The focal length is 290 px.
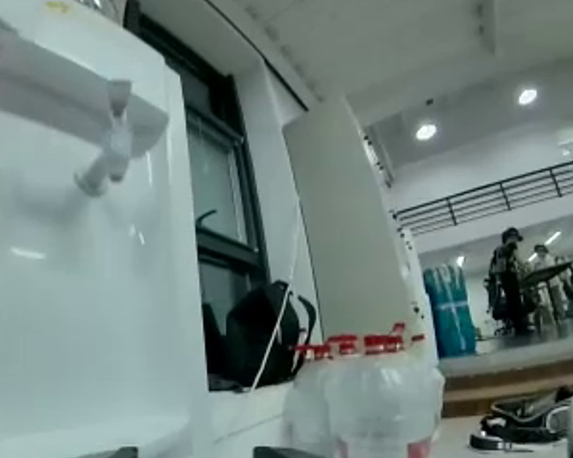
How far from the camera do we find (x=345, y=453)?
2.085ft

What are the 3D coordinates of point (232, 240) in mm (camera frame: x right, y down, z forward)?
(-265, 52, 1465)

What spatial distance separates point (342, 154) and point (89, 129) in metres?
1.527

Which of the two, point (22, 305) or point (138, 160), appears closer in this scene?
point (22, 305)

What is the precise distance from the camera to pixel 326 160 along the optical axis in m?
1.676

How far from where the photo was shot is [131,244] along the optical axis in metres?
0.217

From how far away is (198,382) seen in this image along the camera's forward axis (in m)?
0.198

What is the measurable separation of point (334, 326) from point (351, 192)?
2.201ft

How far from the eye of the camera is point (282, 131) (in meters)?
1.870

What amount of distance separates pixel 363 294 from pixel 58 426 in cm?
138.2

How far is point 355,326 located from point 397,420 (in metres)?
0.741

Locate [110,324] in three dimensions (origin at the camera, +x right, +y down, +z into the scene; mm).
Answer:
(-123, 64, 171)

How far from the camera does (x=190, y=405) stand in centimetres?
18.1

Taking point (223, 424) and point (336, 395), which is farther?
point (336, 395)

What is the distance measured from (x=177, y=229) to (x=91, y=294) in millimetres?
95

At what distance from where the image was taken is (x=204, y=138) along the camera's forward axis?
1.719 m

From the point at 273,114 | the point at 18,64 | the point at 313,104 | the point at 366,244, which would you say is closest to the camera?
the point at 18,64

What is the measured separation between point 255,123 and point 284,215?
0.721 metres

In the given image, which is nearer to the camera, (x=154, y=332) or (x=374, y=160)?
(x=154, y=332)

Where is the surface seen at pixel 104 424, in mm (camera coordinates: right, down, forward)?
(-112, 123, 131)

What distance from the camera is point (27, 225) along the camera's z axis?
0.146 meters

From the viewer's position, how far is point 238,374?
98.9cm

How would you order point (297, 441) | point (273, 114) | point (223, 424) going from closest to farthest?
point (223, 424) < point (297, 441) < point (273, 114)
